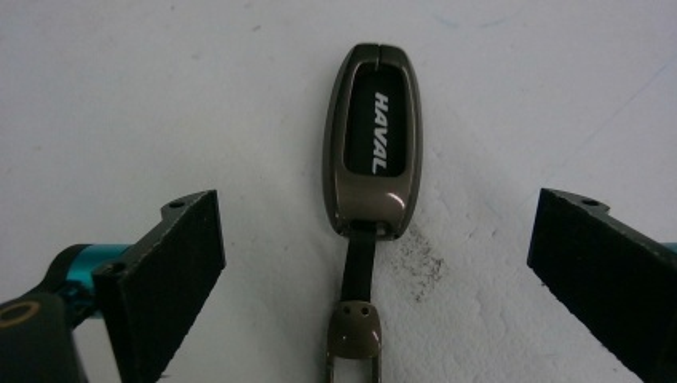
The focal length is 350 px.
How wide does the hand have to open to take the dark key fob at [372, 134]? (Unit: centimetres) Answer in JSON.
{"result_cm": 3.9}

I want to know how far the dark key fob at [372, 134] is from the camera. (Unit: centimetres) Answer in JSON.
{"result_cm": 14.4}

